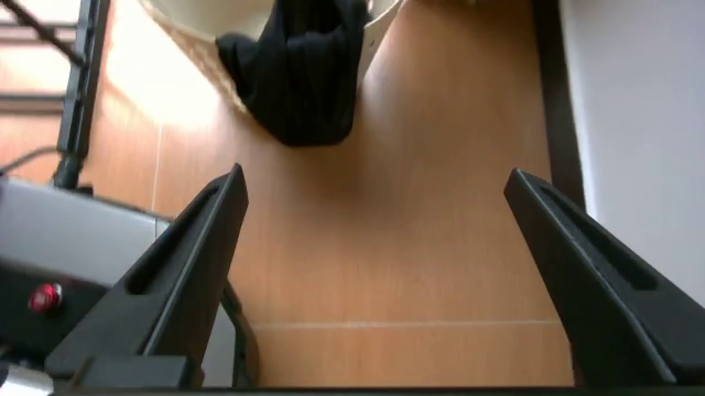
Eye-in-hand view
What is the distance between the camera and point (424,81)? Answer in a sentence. The estimated depth of point (424,81) from the camera is 79.2cm.
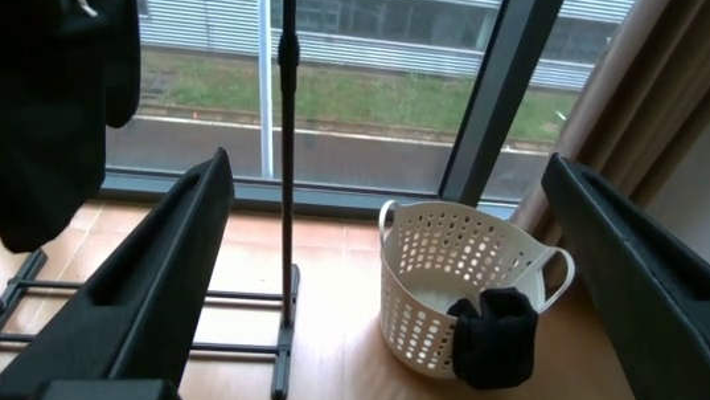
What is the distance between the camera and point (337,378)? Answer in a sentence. The estimated depth of point (337,378) from the camera is 116.0cm.
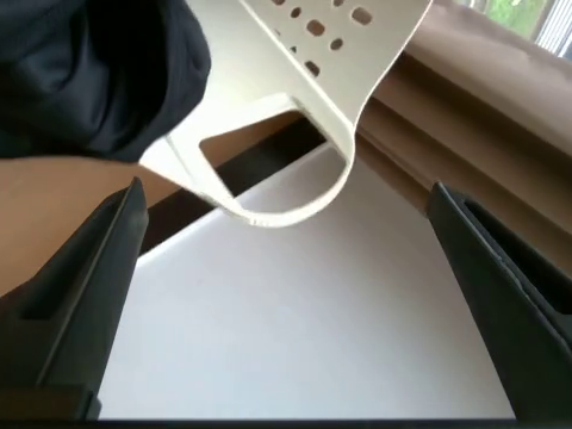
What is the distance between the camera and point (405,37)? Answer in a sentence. The estimated depth of point (405,37) from the camera is 37.9cm.
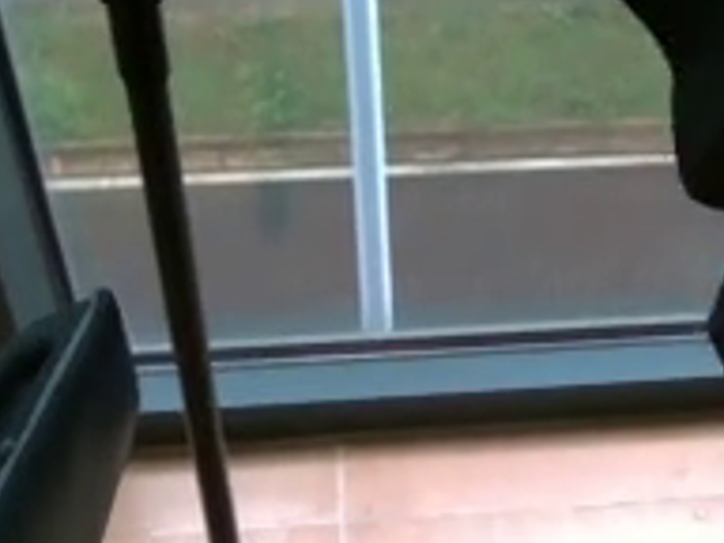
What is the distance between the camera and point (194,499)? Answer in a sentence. The estimated depth of point (194,499) from the camera is 146.6cm.
